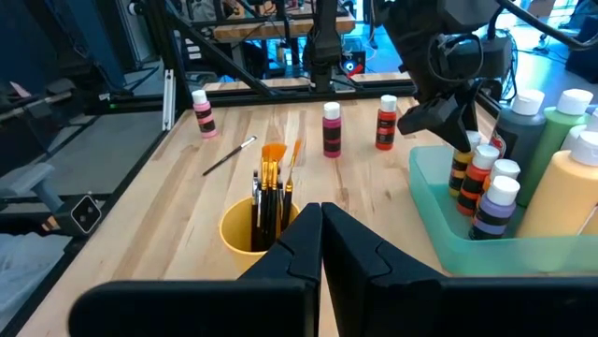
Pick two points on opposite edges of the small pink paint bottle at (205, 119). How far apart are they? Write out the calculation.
Actual span ≈ 9.9 cm
Edge pixels: (197, 91), (211, 137)
Span in the image = √((211 - 197)² + (137 - 91)²) = 48 px
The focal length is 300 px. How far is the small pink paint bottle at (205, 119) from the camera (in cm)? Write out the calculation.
Depth = focal length × actual span / span in the image = 300 × 9.9 / 48 = 61.9 cm
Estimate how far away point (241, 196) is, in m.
0.494
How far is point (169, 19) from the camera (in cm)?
66.6
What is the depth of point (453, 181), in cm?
43.8
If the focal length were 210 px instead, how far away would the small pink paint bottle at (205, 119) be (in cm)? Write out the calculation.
Depth = focal length × actual span / span in the image = 210 × 9.9 / 48 = 43.3 cm
